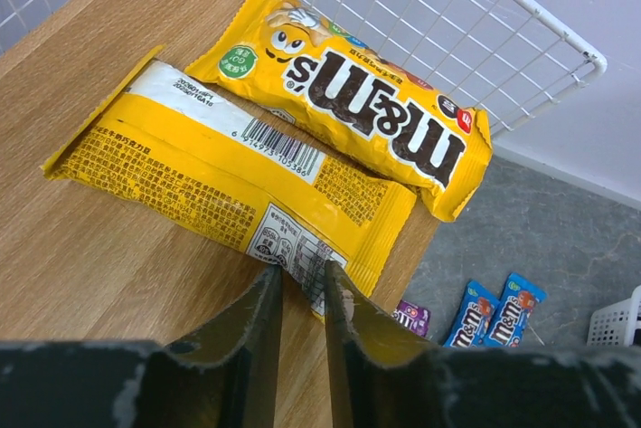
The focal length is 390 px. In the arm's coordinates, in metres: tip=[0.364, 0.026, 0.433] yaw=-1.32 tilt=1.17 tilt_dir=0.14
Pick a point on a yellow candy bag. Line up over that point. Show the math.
Yellow candy bag: at (286, 59)
Where the gripper would land: (302, 267)
Gap right in the image: about -0.008 m
Gap up in the image: about 0.084 m
Image right, in the arm's axes = (cos(yaw), sin(yaw)) = (cos(-1.32), sin(-1.32)) = (0.248, -0.969)
Image up, in the arm's axes = (-sin(yaw), cos(yaw)) = (0.969, 0.248)
Move = gap right * image right + gap up * image up = -0.008 * (0.248, -0.969) + 0.084 * (0.969, 0.248) = (0.079, 0.029) m
Goal = tip + move = (0.364, 0.026) + (0.079, 0.029) = (0.443, 0.055) m
Length of the move = sqrt(0.079^2 + 0.029^2) = 0.084 m
Lined up to begin with (within 0.02 m)? 0.084 >= 0.02, so no
